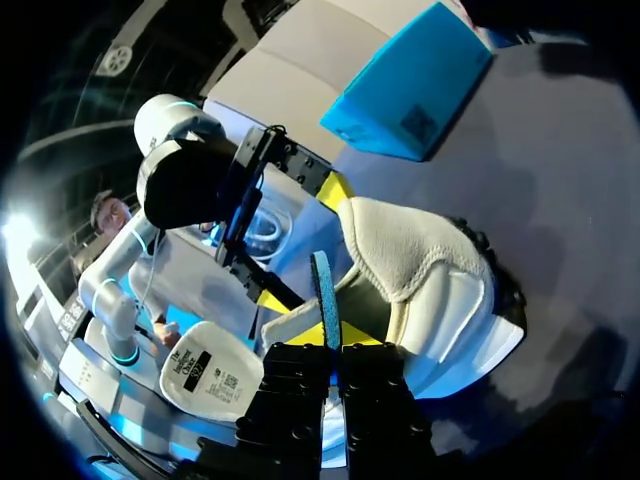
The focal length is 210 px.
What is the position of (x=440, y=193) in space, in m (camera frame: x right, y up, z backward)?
(0.118, 0.058, -0.208)

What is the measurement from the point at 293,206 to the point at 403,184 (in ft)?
5.806

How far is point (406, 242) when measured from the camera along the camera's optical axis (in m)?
0.068

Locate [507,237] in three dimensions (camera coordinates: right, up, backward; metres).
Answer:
(0.132, 0.006, -0.120)

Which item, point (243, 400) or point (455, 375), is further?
point (243, 400)

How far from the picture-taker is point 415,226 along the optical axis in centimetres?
7.1

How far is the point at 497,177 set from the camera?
0.144m

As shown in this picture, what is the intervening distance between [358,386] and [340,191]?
102mm

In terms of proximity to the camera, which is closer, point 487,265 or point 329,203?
point 487,265

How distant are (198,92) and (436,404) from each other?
5531 mm

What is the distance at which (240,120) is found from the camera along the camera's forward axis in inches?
54.77

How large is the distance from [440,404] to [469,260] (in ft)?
0.374

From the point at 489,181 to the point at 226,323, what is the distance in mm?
903

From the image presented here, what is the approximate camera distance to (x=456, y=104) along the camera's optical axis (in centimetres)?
22.1

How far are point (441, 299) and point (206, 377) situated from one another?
0.506 feet

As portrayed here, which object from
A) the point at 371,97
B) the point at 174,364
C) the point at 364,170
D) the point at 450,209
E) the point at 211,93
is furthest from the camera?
the point at 211,93

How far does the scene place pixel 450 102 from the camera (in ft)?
0.719

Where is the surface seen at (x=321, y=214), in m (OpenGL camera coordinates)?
(-0.035, 0.087, -0.580)

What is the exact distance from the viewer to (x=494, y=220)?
136mm

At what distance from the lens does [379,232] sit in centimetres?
6.7

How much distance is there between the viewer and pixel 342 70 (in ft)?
4.512

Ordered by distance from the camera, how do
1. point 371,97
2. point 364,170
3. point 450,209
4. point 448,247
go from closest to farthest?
point 448,247 → point 450,209 → point 371,97 → point 364,170

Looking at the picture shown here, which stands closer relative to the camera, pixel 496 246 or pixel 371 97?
pixel 496 246
